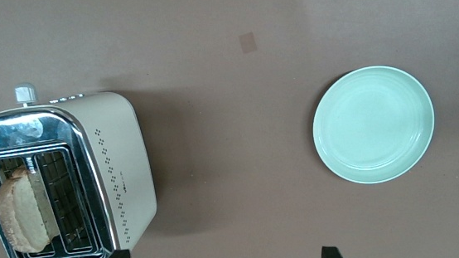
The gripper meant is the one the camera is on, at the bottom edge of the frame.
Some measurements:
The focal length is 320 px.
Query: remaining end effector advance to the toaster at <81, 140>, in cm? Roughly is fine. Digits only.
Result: 22
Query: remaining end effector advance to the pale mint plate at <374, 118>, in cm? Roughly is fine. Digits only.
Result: 39
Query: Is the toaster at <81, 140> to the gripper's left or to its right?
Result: left
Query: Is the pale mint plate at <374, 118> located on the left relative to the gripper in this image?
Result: no
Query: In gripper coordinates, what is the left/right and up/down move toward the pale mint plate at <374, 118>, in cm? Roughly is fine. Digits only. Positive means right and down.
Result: 22, -6
